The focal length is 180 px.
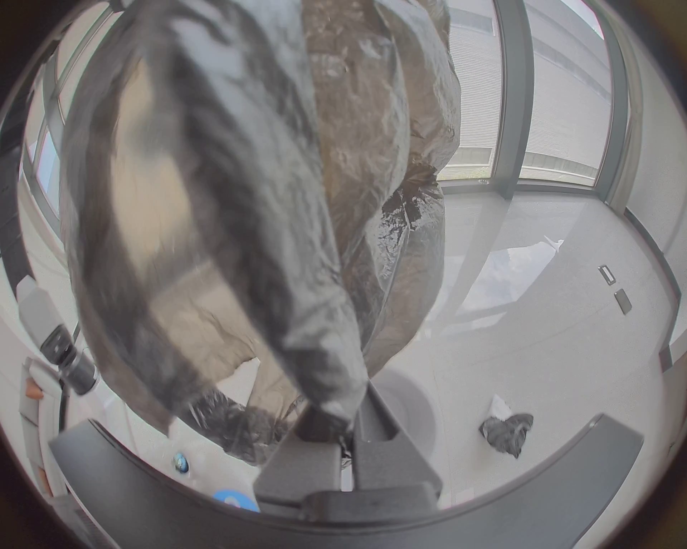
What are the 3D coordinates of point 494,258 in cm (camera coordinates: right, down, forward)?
(61.4, -6.6, 62.3)

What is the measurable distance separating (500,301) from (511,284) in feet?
0.334

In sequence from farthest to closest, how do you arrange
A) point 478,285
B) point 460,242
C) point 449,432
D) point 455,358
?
1. point 460,242
2. point 478,285
3. point 455,358
4. point 449,432

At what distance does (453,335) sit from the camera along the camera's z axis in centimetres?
49.3

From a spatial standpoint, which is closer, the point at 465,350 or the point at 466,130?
the point at 465,350

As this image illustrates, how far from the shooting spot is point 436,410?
0.377 m

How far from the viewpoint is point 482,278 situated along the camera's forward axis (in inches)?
23.02

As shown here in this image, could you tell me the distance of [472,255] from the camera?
0.660m

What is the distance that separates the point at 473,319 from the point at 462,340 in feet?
0.278

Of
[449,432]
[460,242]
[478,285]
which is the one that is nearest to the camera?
[449,432]

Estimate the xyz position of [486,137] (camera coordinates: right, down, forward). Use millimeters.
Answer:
(809, -779, 730)

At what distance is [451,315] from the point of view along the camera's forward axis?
1.753 feet

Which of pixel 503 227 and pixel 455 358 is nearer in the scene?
pixel 455 358

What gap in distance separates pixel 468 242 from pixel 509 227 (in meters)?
0.291

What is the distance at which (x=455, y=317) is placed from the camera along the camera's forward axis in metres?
0.526

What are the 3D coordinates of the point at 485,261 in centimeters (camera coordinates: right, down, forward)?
(56.4, -5.3, 62.6)

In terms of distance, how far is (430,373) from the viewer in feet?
1.453

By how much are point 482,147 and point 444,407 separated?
1.271 meters

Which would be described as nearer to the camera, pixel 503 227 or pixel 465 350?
pixel 465 350

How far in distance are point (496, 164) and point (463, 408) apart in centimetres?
129.2

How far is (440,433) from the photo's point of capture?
1.104ft

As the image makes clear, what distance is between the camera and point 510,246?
0.642 metres

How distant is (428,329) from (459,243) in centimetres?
42.8
